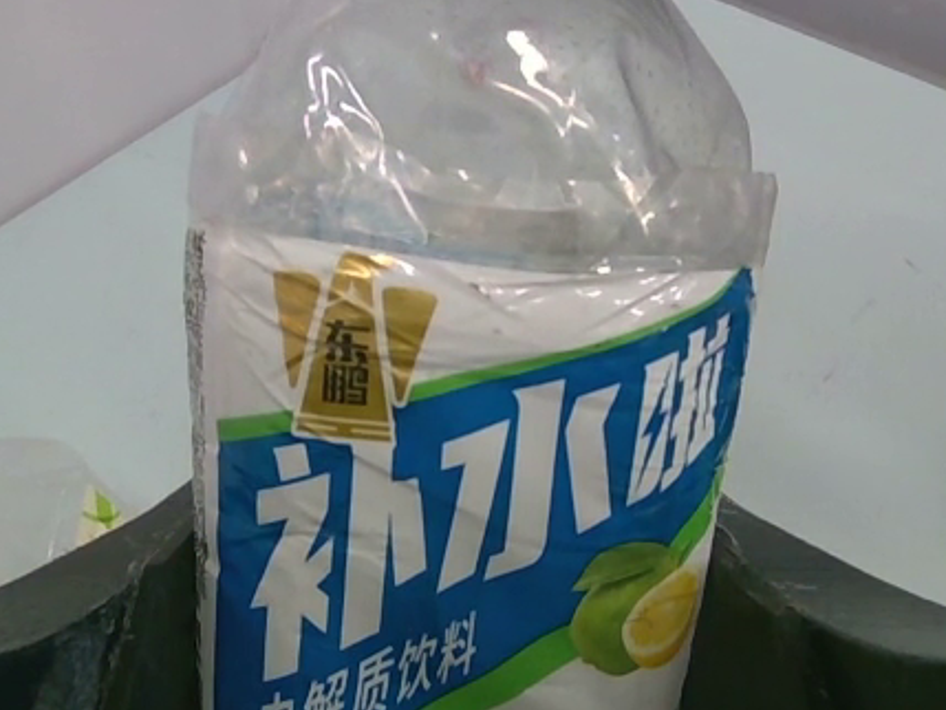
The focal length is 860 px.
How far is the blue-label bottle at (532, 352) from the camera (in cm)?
8.8
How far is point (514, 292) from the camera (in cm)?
8.1
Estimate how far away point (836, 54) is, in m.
0.662
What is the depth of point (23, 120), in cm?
63.4
